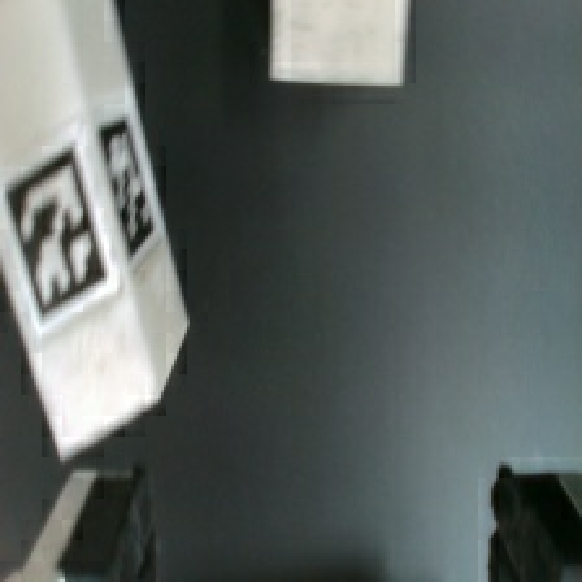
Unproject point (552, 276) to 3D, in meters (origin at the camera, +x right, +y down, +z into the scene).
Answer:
(0.085, -0.002, 0.136)

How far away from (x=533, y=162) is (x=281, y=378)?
0.090 meters

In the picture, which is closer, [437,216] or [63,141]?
[63,141]

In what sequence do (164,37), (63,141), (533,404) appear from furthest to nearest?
1. (533,404)
2. (164,37)
3. (63,141)

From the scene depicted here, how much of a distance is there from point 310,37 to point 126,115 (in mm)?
58

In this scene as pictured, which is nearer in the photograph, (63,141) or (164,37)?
(63,141)

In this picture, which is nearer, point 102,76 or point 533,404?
point 102,76

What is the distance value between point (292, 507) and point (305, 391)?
27mm

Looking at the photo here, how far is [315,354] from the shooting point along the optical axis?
0.462ft

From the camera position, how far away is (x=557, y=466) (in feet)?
0.485

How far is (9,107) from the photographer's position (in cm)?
9.7

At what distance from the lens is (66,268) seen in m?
0.104

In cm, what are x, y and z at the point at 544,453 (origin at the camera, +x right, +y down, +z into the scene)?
(8.9, 3.4, 14.7)

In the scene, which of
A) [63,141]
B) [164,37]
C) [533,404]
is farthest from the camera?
[533,404]

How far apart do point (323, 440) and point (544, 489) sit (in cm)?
7.9

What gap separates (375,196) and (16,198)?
99 millimetres

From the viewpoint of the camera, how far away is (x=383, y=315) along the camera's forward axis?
13.8cm

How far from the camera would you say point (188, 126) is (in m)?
0.128

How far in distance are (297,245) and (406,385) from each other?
0.155 ft

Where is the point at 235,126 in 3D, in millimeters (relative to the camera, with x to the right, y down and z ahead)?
(-19, -28, 128)

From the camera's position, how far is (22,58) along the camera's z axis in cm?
9.5

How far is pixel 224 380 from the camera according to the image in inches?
5.60

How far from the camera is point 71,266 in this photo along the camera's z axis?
0.104 metres
